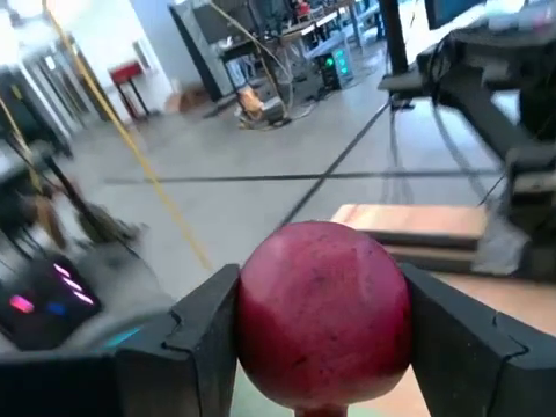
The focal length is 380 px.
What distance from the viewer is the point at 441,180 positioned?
7.919 ft

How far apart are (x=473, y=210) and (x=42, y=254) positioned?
2.620 metres

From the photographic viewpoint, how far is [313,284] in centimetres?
8.7

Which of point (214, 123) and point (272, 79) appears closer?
point (272, 79)

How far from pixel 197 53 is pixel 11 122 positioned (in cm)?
357.0

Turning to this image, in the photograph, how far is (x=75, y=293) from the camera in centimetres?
241.8

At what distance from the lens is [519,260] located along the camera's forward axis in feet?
1.734

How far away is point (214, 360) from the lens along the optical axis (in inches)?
3.07

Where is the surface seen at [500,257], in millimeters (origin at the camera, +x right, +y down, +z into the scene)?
(333, 73, 548)

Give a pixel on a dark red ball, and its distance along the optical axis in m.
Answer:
[324,313], 0.084 m

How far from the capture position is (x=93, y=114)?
6.070 metres

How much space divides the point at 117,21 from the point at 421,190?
5169 mm

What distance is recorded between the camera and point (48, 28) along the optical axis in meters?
4.821

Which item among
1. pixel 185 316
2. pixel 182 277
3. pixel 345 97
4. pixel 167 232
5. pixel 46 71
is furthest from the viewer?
pixel 46 71

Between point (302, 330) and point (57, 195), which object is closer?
point (302, 330)

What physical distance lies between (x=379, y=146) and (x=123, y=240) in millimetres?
2317

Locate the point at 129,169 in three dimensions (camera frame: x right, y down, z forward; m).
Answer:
(-1.932, -0.503, 4.913)

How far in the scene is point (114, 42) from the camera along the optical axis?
5640 millimetres
